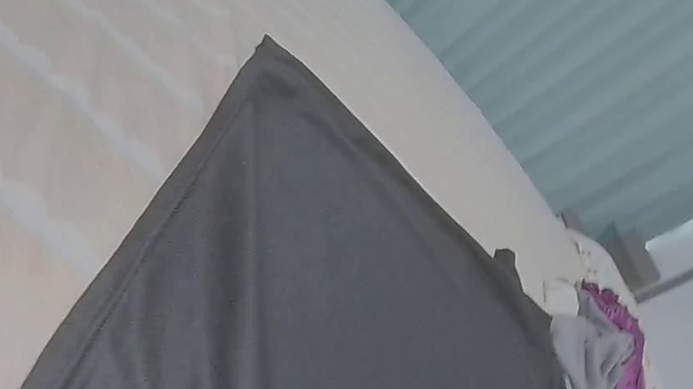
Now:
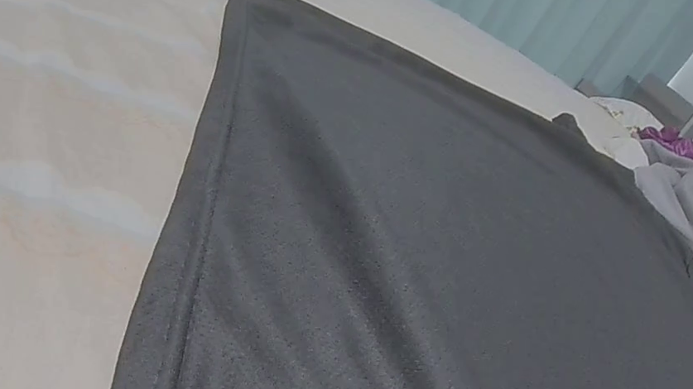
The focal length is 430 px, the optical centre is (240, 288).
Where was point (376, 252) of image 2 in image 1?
[243, 333]
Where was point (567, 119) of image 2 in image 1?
[507, 256]
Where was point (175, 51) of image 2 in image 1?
[177, 105]
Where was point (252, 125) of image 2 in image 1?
[201, 201]
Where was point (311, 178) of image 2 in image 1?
[224, 261]
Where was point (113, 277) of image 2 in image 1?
[55, 297]
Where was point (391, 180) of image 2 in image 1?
[290, 277]
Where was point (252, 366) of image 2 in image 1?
[120, 385]
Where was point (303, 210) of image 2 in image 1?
[204, 286]
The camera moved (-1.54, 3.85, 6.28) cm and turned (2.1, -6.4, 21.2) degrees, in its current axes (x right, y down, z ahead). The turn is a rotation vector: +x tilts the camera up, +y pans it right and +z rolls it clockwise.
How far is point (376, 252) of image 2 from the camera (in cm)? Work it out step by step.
Same point in image 1: (243, 333)
Lens distortion: small
Corrected for the turn = (243, 333) rotated by (-2.1, 6.4, -21.2) degrees = (310, 336)
Disparity in y = 336 - 252 = 84 px
Pixels from centre = 336 - 288 = 48 px
Depth = (focal length · move down - pixels from centre · move ahead) / disparity = (430 · 3.85 - 48 · 6.28) / 84 = (1655.5 - 301.44) / 84 = 1354.06 / 84 = 16.1 cm
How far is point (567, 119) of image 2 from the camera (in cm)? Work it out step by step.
Same point in image 1: (507, 256)
Lens distortion: too large to triangulate
Estimated depth ≈ 43.3 cm
